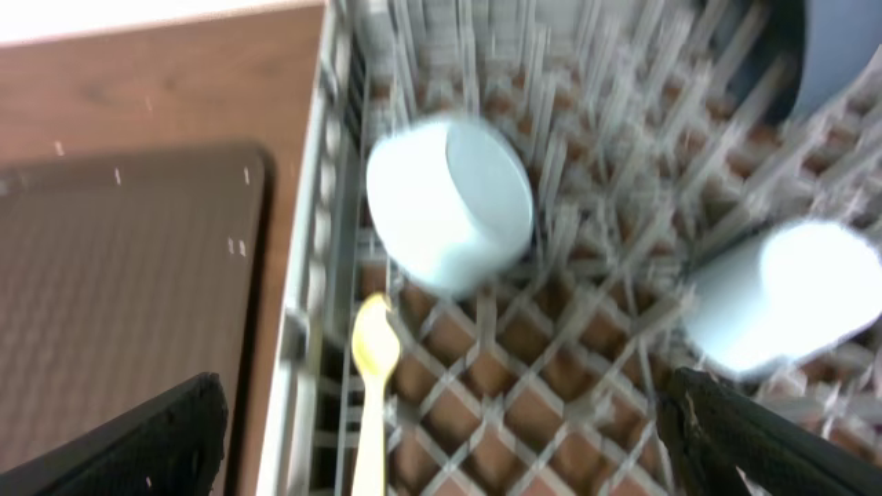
if the hand moves 0.07 metres straight ahead, does it still fall short of the yellow spoon located at x=375, y=339
Answer: yes
side-to-side offset of the yellow spoon located at x=375, y=339 from fingertips
Report lengths in meters.
Answer: 0.043 to the left
